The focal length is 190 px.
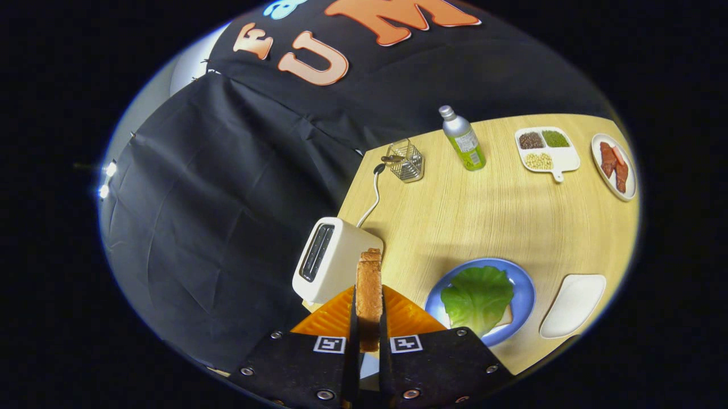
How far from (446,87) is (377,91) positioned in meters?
0.27

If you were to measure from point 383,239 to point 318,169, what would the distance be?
70.8 cm

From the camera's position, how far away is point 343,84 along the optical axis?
1.934 feet

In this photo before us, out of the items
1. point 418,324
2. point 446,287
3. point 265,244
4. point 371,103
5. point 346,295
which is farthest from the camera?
point 265,244

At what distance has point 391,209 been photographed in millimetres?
551

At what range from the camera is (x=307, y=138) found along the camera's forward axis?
2.985ft

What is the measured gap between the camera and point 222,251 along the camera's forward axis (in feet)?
2.13

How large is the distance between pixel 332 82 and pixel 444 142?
542 millimetres

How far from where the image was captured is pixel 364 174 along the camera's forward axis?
2.510ft

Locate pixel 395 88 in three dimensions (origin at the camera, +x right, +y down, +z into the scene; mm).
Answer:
(101, -524, 543)

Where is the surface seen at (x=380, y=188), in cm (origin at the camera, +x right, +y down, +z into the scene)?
(4.1, -9.2, 63.9)

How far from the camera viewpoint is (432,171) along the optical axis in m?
0.51

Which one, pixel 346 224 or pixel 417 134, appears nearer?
pixel 346 224

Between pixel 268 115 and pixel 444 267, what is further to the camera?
pixel 268 115

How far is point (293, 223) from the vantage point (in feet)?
2.95

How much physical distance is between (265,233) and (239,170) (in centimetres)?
38.4

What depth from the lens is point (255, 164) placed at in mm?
788

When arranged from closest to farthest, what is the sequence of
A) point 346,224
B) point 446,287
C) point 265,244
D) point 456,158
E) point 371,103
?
point 446,287 → point 346,224 → point 456,158 → point 371,103 → point 265,244

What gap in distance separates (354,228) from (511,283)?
34.6 centimetres

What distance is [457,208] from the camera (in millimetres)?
401

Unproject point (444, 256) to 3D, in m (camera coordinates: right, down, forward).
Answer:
(0.162, 0.109, 0.364)

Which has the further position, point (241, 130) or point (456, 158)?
point (241, 130)

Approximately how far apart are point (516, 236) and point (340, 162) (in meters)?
0.99
